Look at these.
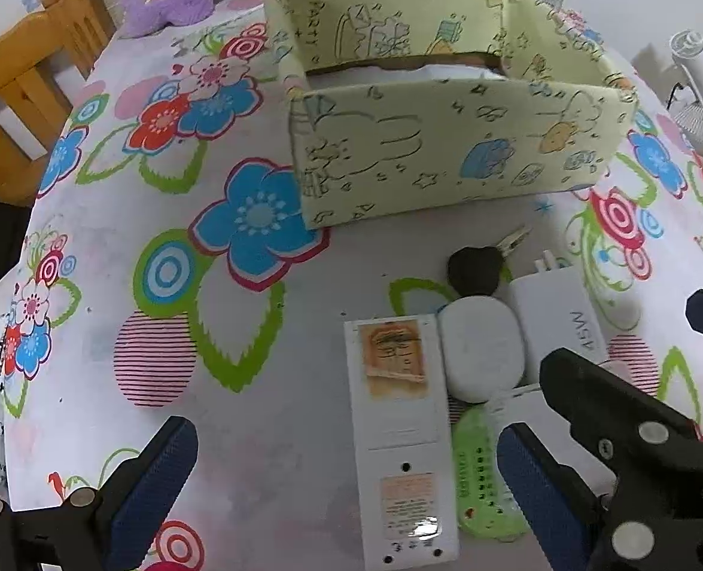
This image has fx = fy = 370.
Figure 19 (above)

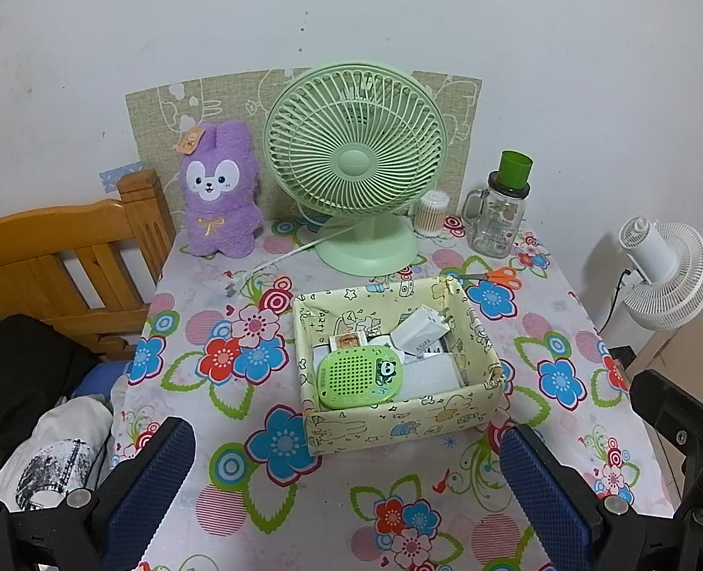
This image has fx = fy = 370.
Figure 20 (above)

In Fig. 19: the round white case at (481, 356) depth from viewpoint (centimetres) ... 17
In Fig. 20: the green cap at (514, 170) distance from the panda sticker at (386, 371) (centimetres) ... 38
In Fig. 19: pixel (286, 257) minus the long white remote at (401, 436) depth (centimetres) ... 6
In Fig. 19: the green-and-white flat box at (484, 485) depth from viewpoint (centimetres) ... 15
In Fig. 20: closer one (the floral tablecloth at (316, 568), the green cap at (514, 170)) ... floral tablecloth
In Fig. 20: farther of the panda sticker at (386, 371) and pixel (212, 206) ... pixel (212, 206)
